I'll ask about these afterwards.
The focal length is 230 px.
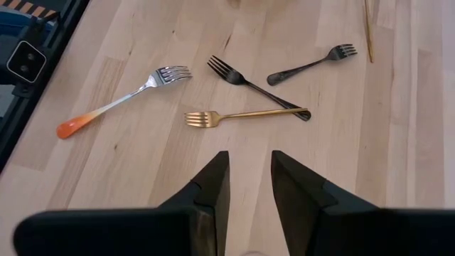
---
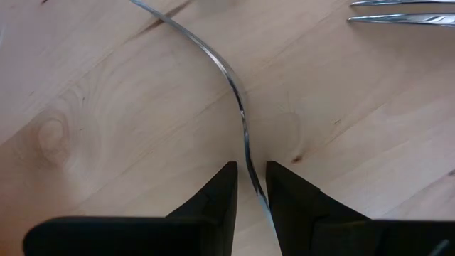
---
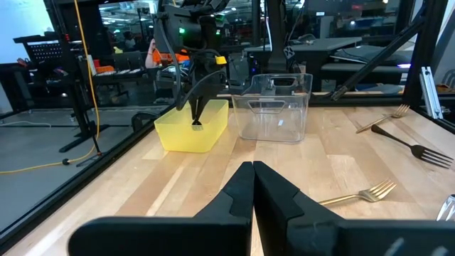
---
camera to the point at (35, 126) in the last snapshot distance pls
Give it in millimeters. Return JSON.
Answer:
{"estimate_mm": 3473}
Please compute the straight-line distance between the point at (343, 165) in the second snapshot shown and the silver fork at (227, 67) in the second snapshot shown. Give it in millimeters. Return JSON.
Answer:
{"estimate_mm": 74}
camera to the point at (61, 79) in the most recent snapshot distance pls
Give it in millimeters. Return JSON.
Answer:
{"estimate_mm": 2086}
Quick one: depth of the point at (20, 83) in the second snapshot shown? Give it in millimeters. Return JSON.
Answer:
{"estimate_mm": 107}
